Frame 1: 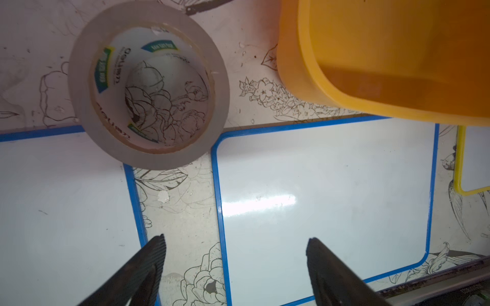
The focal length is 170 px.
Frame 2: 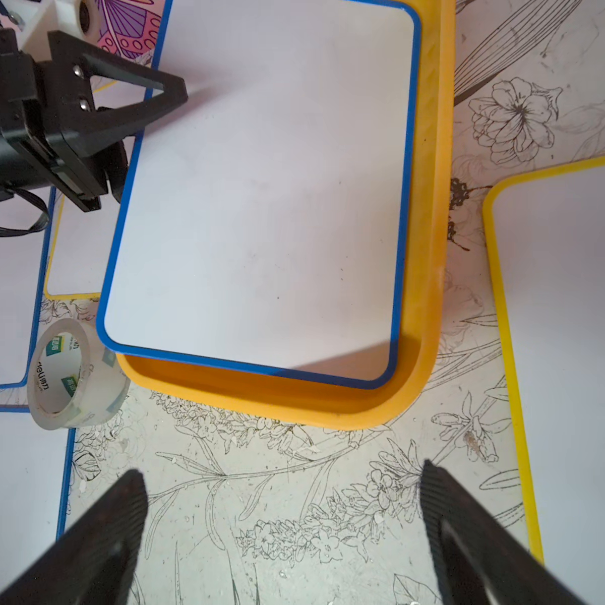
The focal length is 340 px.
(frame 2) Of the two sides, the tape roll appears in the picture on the left.
